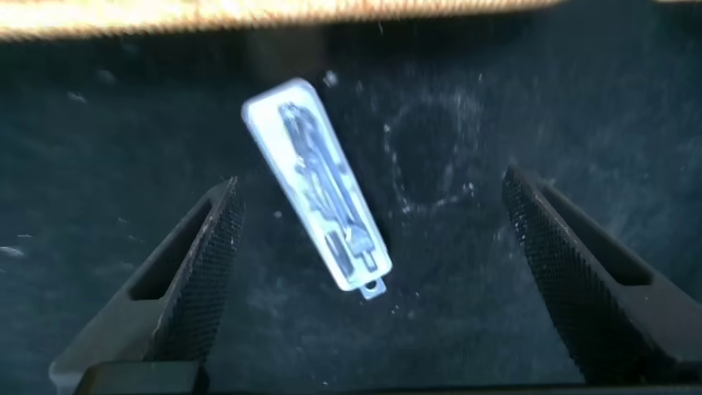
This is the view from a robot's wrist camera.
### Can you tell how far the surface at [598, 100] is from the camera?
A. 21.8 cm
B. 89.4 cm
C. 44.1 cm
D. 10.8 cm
A.

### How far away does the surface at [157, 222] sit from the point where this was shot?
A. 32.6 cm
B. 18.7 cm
B.

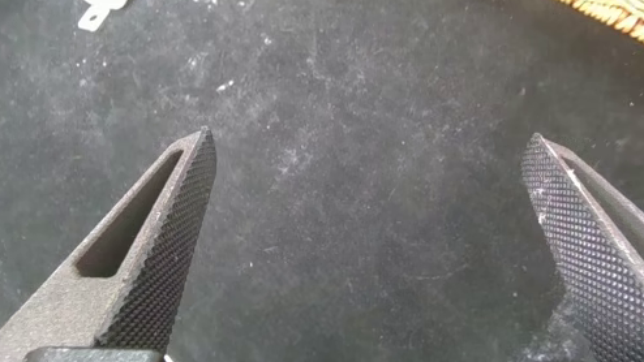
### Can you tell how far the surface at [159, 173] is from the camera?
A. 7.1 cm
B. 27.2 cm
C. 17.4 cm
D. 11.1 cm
D.

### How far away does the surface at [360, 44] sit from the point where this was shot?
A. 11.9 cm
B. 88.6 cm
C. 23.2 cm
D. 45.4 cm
C.

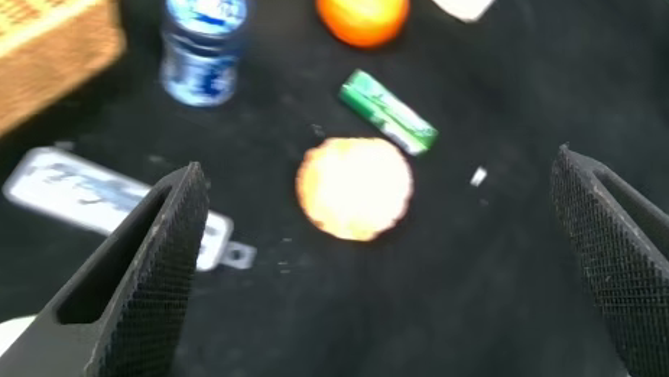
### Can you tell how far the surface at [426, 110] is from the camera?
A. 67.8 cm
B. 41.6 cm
B.

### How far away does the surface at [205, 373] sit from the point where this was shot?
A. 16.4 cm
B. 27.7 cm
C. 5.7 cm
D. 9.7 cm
B.

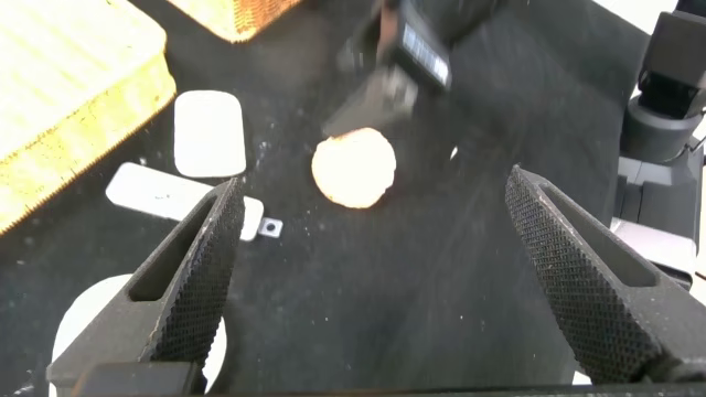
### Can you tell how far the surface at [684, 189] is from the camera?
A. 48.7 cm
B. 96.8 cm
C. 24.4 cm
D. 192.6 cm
A.

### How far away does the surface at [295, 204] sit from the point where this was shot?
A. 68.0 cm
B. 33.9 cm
B.

